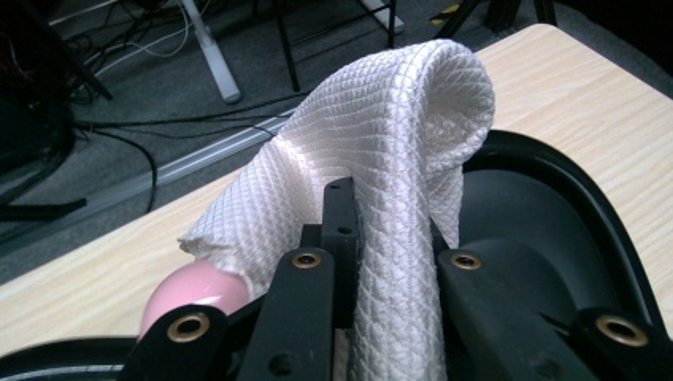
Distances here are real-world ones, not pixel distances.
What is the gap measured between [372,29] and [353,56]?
0.604 feet

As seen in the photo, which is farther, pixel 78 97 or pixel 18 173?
pixel 78 97

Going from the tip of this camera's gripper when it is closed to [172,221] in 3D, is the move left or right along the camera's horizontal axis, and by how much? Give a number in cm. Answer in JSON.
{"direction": "left", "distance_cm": 19.5}

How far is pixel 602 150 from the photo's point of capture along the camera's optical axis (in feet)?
1.241

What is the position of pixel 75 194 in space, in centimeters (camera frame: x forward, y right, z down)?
(120.7, -92.1, 1.3)

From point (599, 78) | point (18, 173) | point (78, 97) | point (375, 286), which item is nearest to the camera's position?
point (375, 286)

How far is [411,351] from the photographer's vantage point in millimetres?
66

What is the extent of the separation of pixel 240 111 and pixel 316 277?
1341 millimetres

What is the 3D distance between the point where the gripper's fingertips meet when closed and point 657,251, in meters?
0.360

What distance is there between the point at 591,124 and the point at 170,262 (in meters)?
0.497

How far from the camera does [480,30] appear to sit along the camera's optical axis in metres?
1.347

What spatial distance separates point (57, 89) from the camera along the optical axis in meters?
1.392

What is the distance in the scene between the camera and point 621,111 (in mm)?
400

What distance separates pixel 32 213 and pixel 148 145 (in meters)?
0.410

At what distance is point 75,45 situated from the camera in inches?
64.45

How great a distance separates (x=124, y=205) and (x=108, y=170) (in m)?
0.185

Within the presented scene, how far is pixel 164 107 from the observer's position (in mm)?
1376

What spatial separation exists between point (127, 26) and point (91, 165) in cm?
82.6

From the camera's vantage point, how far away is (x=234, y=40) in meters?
1.536

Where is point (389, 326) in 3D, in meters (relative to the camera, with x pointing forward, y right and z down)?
(0.068, 0.011, 0.027)

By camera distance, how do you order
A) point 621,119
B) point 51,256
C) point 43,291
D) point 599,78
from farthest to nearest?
point 51,256
point 599,78
point 621,119
point 43,291

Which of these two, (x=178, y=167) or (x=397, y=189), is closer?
(x=397, y=189)

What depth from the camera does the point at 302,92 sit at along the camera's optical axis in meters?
1.327

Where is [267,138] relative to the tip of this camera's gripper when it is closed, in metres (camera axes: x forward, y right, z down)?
(1.127, -0.257, -0.194)

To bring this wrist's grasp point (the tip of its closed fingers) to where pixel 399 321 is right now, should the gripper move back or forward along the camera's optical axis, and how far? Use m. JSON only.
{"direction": "back", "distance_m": 0.045}

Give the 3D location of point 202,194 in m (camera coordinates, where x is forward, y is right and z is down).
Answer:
(0.403, -0.157, 0.004)

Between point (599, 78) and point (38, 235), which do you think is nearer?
point (599, 78)
